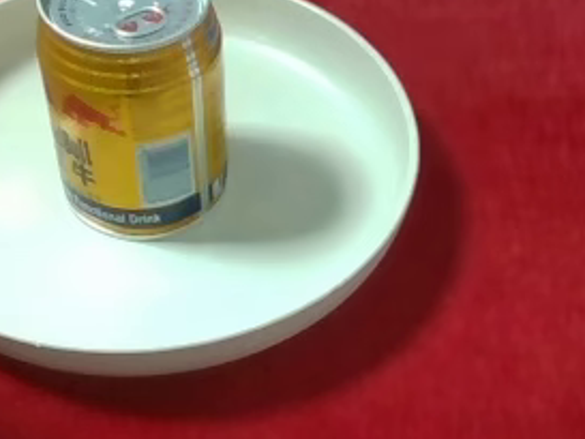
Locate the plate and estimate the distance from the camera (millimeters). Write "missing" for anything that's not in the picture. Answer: (136,318), 475 millimeters
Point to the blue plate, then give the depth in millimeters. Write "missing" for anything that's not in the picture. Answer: missing
